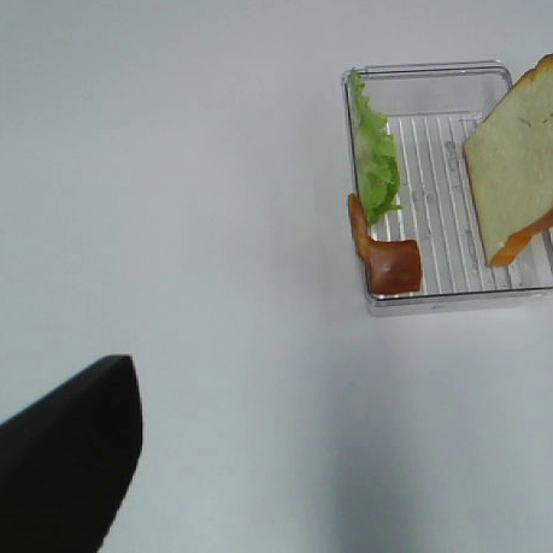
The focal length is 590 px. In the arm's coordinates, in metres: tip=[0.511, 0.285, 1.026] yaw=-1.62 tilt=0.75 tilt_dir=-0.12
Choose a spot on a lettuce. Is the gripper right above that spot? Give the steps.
Lettuce: pixel (376, 160)
Going straight down, the gripper lands at: (310, 453)
Offset right in the picture ≈ 0.037 m
Offset up in the picture ≈ 0.184 m
Picture right, in the arm's axes = (cos(yaw), sin(yaw)) = (cos(-1.62), sin(-1.62)) = (-0.049, -0.999)
Picture up, in the arm's axes = (-sin(yaw), cos(yaw)) = (0.999, -0.049)
Move = offset right × picture right + offset up × picture up = 0.037 × (-0.049, -0.999) + 0.184 × (0.999, -0.049) = (0.182, -0.046) m
New position = tip + move = (0.511, 0.285) + (0.182, -0.046) = (0.693, 0.239) m
Distance to move = √(0.182² + (-0.046)²) = 0.188 m
Lined up (within 0.02 m)? 0.188 ≥ 0.02, so no
